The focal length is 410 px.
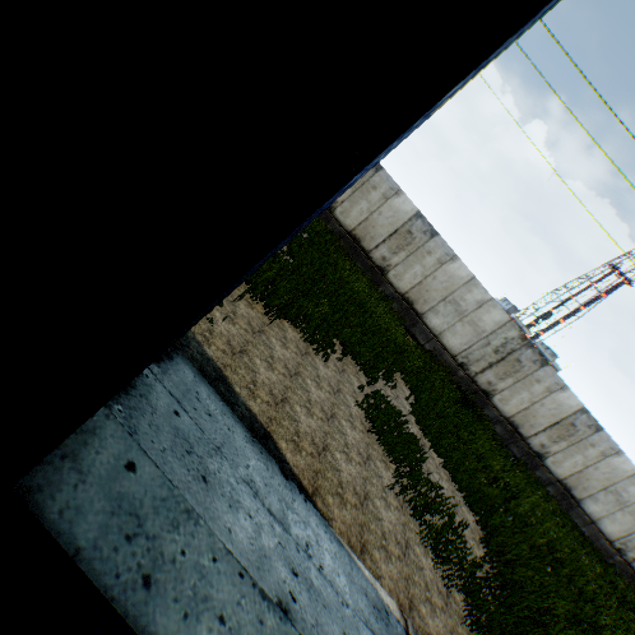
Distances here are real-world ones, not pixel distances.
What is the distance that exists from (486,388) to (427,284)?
17.8 feet

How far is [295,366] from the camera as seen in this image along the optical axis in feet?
24.9

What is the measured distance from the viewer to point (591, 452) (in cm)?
1948

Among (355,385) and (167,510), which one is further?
(355,385)

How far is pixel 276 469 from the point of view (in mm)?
5182

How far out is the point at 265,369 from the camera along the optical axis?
21.8 feet

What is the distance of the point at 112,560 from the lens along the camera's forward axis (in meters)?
2.38

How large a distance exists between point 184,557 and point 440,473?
28.9 feet

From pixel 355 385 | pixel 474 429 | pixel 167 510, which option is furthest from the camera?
pixel 474 429

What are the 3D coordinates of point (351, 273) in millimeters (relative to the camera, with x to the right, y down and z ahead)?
(1176, -1641, 15010)

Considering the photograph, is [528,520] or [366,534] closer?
[366,534]

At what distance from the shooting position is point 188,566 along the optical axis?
275 centimetres

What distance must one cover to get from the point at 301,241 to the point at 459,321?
29.7ft

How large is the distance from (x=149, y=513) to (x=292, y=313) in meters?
5.90

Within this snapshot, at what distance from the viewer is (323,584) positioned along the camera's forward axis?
13.5 feet

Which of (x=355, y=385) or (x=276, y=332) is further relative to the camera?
(x=355, y=385)

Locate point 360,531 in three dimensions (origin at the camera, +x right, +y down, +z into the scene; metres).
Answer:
(0.56, 2.96, 6.02)

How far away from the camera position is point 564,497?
20261 mm

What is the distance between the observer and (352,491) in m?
6.51

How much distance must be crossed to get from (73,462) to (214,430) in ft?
6.33

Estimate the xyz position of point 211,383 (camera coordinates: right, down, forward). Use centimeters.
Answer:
(-140, 84, 525)

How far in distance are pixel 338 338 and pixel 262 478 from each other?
5912 mm

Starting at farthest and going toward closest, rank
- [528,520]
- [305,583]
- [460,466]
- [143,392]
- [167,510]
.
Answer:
[528,520], [460,466], [305,583], [143,392], [167,510]
